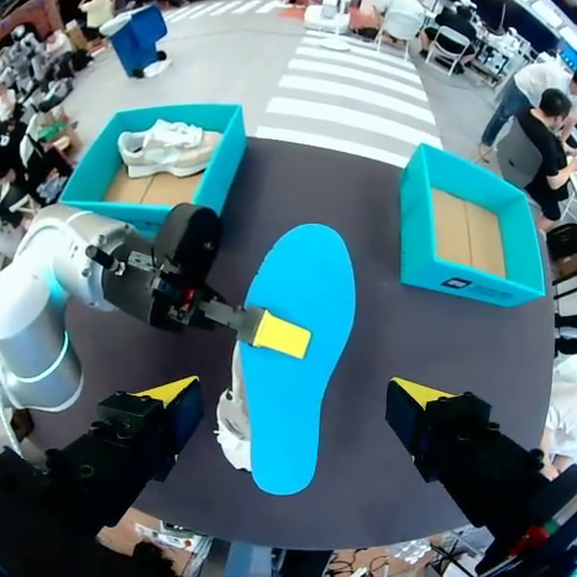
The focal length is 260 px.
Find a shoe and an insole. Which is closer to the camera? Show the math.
Shoe: at (231, 421), depth: about 30.7 cm
Insole: at (290, 410), depth: about 18.9 cm
Compare the depths: 18.9 < 30.7
Answer: insole
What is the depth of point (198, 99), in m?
1.65
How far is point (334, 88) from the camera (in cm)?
179.7
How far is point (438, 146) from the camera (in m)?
1.71
